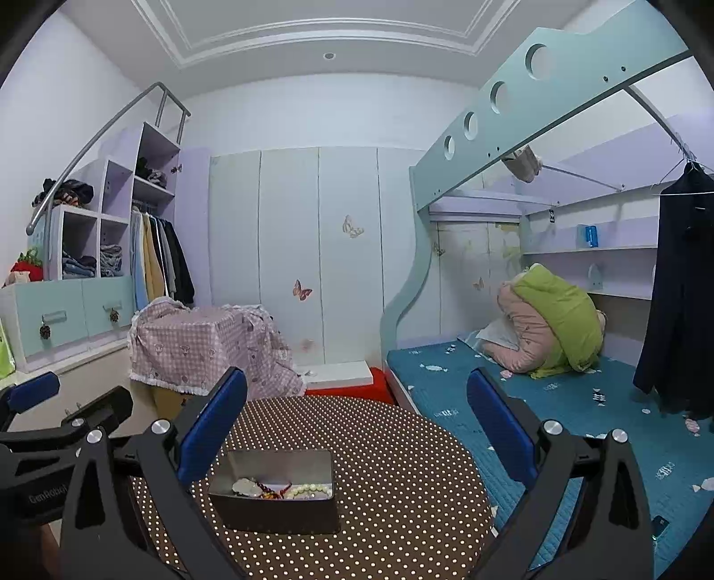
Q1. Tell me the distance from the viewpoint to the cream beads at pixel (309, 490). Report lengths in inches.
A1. around 11.5 inches

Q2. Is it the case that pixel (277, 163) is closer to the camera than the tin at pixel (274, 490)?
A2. nope

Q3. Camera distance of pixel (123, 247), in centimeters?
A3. around 100.5 centimeters

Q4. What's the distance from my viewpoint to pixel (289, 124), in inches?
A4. around 63.8 inches

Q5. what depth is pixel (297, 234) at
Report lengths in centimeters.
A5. around 167.6 centimeters

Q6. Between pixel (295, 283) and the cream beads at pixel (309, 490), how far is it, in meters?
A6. around 1.472 meters

